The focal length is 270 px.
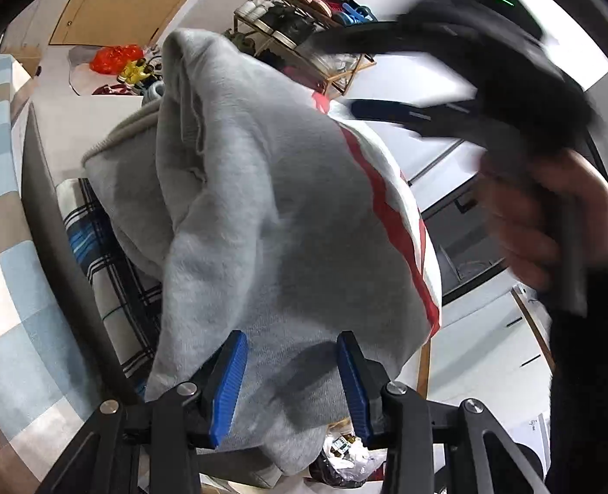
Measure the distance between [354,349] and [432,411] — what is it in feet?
0.137

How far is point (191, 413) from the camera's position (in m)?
0.063

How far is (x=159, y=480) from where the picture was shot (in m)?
0.036

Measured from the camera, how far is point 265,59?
0.918 metres

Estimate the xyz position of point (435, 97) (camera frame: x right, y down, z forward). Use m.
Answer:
(0.576, -0.666, 0.951)

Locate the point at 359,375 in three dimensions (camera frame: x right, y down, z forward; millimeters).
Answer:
(19, 44, 84)

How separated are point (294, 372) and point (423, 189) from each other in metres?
1.181

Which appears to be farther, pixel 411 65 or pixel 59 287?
pixel 411 65

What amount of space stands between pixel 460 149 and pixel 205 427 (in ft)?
4.187

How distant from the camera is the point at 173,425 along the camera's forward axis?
0.055m

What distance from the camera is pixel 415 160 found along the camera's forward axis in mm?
1073

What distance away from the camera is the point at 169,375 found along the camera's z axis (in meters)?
0.082

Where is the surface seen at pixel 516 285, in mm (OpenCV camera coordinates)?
(1258, 185, 1220)

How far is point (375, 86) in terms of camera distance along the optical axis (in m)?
1.014

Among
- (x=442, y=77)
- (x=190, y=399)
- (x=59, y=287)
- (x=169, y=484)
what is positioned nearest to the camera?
(x=169, y=484)

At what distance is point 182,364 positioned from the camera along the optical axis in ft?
0.273

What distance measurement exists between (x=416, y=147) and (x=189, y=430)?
1225 millimetres

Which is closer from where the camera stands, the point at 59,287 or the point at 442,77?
the point at 59,287

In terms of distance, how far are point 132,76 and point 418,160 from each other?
1448 millimetres

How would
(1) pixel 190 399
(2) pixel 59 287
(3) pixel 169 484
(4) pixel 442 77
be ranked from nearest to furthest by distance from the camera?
(3) pixel 169 484, (1) pixel 190 399, (2) pixel 59 287, (4) pixel 442 77

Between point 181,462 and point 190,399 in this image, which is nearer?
point 181,462

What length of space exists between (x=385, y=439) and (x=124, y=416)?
79 millimetres

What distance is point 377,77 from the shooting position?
99.6 centimetres
